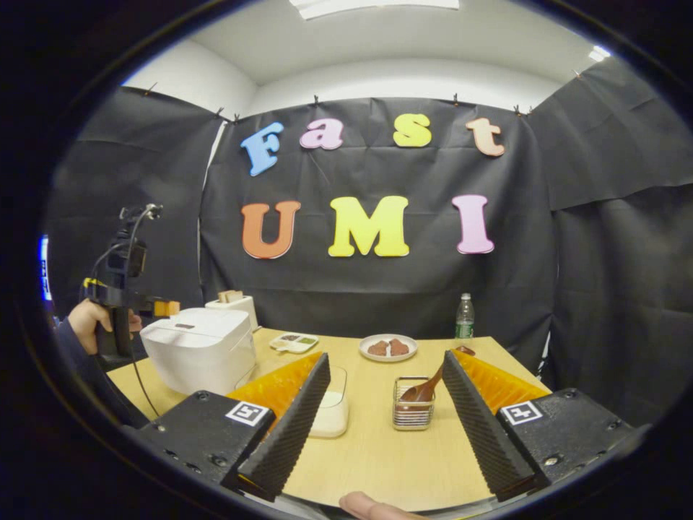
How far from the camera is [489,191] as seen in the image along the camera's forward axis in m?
0.836

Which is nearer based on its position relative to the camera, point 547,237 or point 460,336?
point 460,336

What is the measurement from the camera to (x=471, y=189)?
0.871 m

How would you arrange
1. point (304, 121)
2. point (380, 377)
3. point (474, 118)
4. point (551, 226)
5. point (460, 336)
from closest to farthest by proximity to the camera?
point (380, 377)
point (460, 336)
point (551, 226)
point (474, 118)
point (304, 121)

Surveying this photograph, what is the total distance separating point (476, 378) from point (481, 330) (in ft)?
3.157

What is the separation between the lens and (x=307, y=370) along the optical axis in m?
0.119

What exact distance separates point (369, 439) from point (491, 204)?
3.356ft

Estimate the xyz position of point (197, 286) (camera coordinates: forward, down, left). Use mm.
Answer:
(1014, 145, 785)

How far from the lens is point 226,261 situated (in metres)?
1.048

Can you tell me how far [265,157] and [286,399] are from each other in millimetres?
1247

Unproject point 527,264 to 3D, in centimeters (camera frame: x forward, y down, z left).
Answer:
(79.4, 1.9, -78.9)

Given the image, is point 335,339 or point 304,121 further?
point 304,121

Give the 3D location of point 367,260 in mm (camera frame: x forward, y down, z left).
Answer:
(979, 2, -90)

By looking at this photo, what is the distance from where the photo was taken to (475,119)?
852 mm

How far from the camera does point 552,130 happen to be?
0.585 m

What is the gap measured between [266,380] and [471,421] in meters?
0.105

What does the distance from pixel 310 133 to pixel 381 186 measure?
510 millimetres

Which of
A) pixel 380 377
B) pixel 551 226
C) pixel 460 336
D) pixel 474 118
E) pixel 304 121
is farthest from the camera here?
pixel 304 121

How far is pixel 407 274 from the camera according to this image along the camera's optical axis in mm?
932

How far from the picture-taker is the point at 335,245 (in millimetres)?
1009

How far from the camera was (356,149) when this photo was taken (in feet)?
3.255

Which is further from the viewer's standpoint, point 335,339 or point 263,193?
point 263,193

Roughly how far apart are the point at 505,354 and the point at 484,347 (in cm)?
9.9
